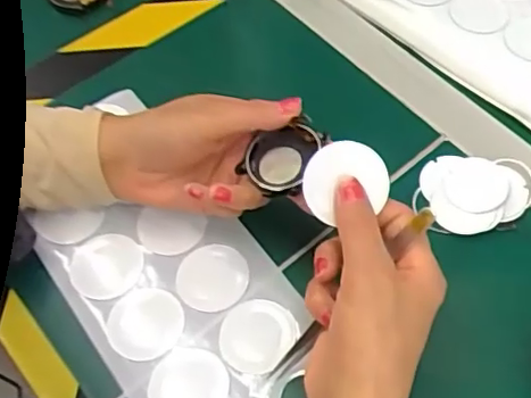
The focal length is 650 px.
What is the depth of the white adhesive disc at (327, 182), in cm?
32.8
